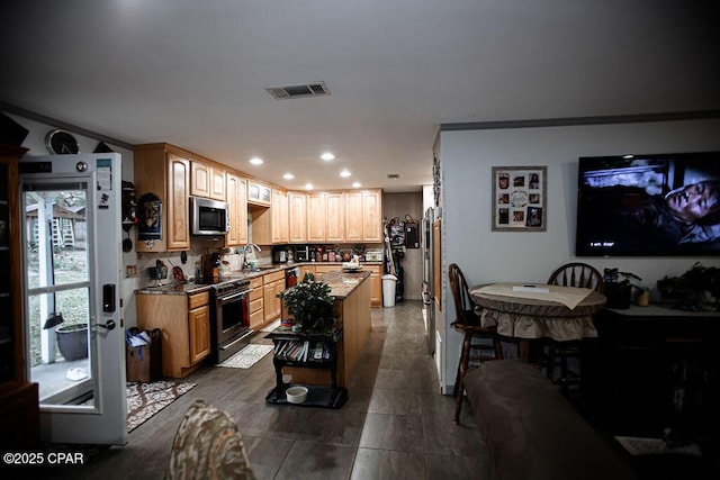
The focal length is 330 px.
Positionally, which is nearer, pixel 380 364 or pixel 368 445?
pixel 368 445

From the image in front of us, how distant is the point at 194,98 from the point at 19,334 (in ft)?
6.45

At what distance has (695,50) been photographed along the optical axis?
180cm

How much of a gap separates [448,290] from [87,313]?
291 centimetres

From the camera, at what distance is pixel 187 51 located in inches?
68.8

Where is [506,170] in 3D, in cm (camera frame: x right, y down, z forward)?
(130, -62, 291)

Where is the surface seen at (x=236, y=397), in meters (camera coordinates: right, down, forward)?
(-1.13, 1.45, 3.02)

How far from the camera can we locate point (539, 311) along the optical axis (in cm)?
213

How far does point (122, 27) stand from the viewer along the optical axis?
5.07 feet

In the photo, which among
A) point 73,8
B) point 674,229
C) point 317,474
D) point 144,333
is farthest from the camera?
point 144,333

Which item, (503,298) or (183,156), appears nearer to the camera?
(503,298)

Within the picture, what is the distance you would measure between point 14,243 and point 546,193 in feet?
13.1

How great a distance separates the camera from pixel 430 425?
2.53m

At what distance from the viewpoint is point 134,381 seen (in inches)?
130

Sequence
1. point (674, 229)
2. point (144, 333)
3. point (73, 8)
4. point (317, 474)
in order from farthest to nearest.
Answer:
point (144, 333), point (674, 229), point (317, 474), point (73, 8)

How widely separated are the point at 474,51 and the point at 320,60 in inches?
33.5

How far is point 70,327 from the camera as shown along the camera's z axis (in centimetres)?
282

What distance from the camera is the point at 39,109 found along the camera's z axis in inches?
99.9

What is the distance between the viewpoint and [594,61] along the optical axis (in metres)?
1.90

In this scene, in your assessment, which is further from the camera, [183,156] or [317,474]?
[183,156]

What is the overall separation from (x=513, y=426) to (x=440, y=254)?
226 centimetres

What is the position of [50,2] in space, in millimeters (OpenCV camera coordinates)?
(-1305, -999, 1385)

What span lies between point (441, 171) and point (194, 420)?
8.72 ft
